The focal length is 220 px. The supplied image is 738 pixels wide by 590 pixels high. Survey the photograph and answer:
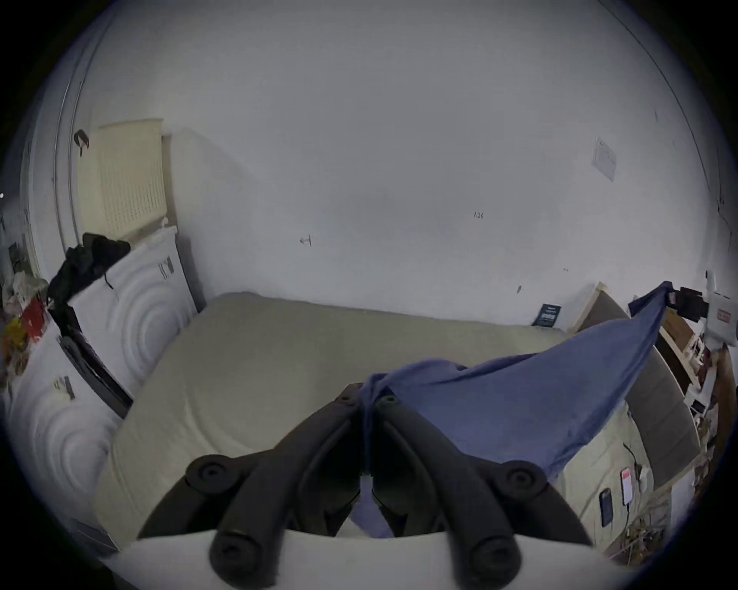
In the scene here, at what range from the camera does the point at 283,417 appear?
0.48m

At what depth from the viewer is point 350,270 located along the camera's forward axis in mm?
874

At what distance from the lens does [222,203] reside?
0.72 m

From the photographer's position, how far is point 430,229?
76.9 cm

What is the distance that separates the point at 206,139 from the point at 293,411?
1.05 m

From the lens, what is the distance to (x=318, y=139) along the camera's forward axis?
0.61 metres

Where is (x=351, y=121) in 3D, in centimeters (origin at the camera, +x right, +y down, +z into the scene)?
(-6.0, -58.0, 56.9)

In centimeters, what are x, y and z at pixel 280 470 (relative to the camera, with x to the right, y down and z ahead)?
(-2.6, 5.0, 4.6)

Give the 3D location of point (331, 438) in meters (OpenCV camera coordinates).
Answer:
(-0.014, 0.052, 0.067)

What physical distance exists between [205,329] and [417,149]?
100.6cm

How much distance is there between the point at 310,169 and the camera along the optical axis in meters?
0.67

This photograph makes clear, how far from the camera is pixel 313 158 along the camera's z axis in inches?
25.38

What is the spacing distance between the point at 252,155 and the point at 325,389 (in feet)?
2.79

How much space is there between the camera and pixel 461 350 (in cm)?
78.4

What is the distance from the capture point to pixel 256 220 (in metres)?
0.77

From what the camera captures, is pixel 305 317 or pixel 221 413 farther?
pixel 305 317

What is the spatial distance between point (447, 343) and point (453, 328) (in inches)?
4.41

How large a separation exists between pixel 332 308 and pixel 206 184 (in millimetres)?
786

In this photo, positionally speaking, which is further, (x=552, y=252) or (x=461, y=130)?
(x=552, y=252)

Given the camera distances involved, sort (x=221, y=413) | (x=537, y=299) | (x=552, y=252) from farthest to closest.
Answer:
(x=537, y=299)
(x=552, y=252)
(x=221, y=413)

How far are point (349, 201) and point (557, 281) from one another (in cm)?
107.8

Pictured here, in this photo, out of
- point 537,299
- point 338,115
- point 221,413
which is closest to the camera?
point 221,413
